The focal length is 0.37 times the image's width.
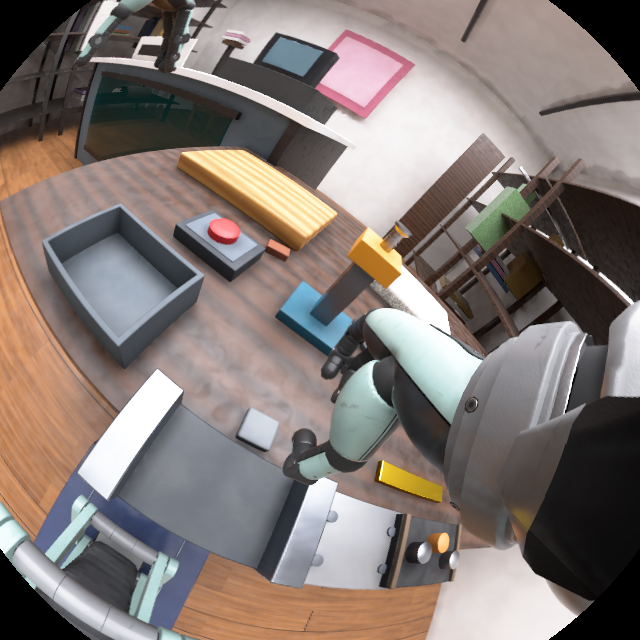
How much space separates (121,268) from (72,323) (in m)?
0.106

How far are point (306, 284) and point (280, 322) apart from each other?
0.324 feet

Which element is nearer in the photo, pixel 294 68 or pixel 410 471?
pixel 410 471

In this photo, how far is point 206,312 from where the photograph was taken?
0.300m

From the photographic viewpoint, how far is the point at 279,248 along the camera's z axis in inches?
18.02

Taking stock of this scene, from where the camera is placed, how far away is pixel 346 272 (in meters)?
0.326

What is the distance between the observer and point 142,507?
97 millimetres

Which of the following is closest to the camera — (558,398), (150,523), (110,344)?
(558,398)

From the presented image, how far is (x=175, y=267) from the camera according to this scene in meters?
0.263

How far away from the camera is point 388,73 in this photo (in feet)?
6.735

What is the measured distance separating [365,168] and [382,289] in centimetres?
365.6

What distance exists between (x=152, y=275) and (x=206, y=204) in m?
0.256

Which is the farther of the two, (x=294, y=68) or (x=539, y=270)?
(x=539, y=270)

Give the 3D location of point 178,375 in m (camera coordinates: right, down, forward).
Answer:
(-0.160, 0.063, 0.230)

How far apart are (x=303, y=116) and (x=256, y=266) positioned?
693mm

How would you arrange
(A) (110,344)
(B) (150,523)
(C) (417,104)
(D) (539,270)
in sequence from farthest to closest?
(C) (417,104) > (D) (539,270) > (B) (150,523) > (A) (110,344)

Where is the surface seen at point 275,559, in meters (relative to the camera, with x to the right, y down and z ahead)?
(-0.032, 0.175, 0.107)

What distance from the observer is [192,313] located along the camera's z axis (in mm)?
286

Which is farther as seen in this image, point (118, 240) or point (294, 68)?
point (294, 68)

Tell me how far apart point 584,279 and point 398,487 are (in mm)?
1353

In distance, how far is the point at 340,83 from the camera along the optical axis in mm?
2349

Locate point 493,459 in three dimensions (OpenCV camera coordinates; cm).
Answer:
(3.3, 2.6, 3.1)

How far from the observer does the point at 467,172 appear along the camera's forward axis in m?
2.071
